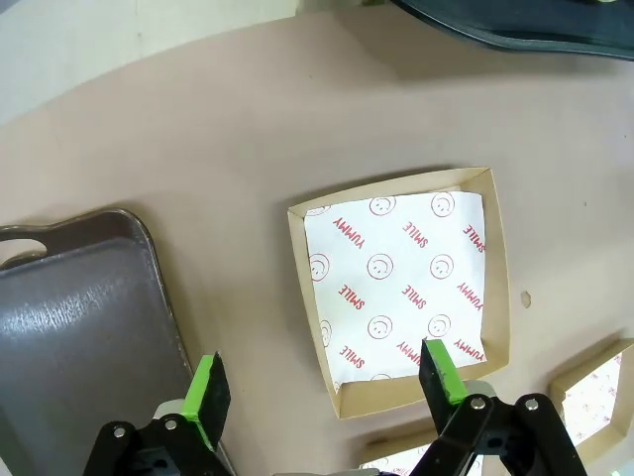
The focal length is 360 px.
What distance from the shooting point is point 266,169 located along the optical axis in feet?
0.747

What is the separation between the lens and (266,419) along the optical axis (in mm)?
250

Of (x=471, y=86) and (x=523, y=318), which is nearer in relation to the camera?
(x=471, y=86)

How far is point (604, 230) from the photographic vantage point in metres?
0.248

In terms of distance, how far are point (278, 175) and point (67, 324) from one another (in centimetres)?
20.2

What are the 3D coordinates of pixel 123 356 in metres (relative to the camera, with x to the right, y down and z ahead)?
(-0.146, 0.086, 0.235)

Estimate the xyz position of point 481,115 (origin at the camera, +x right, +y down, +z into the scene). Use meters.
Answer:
(0.120, -0.092, 0.231)

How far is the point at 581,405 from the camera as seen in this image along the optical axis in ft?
0.891

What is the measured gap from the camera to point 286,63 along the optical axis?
0.220m

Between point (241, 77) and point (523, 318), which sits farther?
point (523, 318)

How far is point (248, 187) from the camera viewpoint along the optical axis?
0.750 ft

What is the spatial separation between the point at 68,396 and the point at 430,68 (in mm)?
389

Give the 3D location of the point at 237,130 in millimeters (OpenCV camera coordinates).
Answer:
(-52, -74, 224)

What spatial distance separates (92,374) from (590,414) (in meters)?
0.486

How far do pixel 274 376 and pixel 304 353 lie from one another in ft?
0.093

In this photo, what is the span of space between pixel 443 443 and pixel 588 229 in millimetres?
271

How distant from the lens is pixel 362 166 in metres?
0.231

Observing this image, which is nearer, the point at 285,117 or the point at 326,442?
the point at 285,117

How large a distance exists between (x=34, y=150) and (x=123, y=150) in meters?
0.089

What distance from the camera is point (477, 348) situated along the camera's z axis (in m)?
0.249

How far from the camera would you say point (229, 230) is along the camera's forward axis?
9.10 inches
